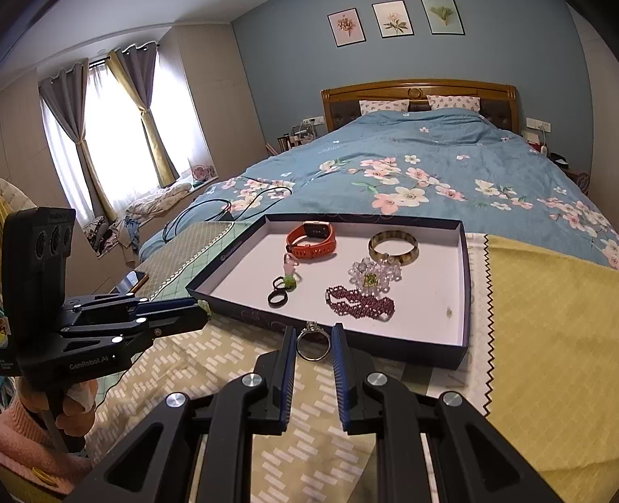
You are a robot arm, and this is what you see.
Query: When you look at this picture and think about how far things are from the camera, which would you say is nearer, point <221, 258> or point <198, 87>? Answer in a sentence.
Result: Point <221, 258> sits closer.
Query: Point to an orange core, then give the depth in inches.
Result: I don't see the orange core anywhere in the frame.
